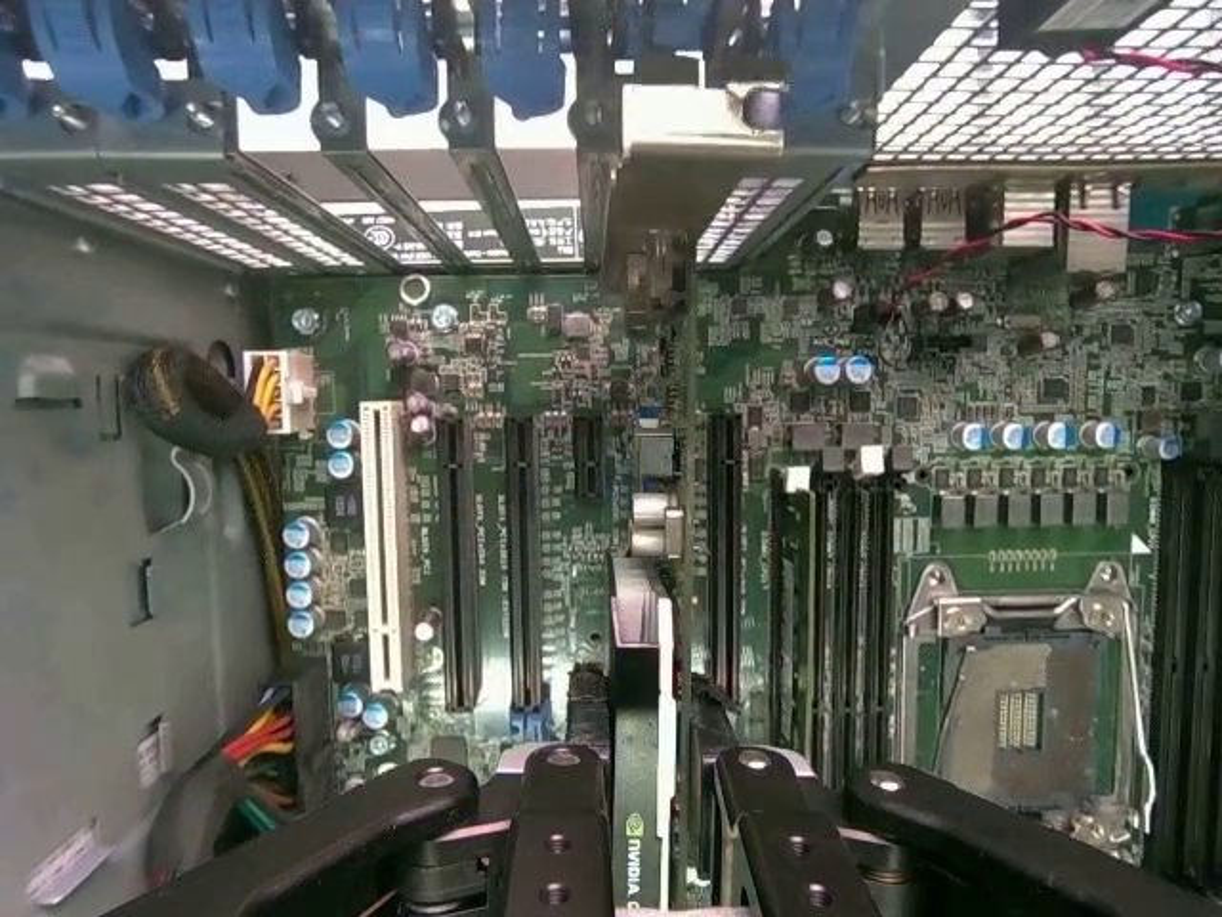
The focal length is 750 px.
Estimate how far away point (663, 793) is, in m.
0.13
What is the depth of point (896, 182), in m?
0.20
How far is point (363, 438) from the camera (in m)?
0.22
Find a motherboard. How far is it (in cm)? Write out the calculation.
Position in the image: (888, 507)
Edges: (284, 471), (1156, 553)
Apparent span = sqrt((1156 - 284)^2 + (553 - 471)^2) = 876 px
Physical span ≈ 27.7 cm
Depth = focal length * physical span / apparent span = 750 * 27.7 / 876 = 23.7 cm
